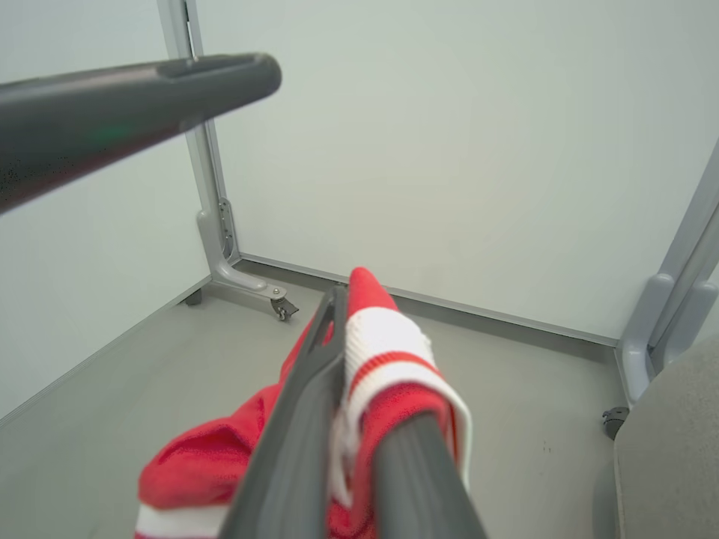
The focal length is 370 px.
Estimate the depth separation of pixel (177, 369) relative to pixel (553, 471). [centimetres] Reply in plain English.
The front-to-back separation from pixel (553, 471) back to pixel (177, 369) is 17.7 cm.
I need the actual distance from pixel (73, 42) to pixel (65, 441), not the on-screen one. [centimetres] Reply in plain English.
The Euclidean distance from pixel (73, 42) to pixel (65, 441) measures 67.3 cm.
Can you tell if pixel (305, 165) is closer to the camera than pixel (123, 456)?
No.
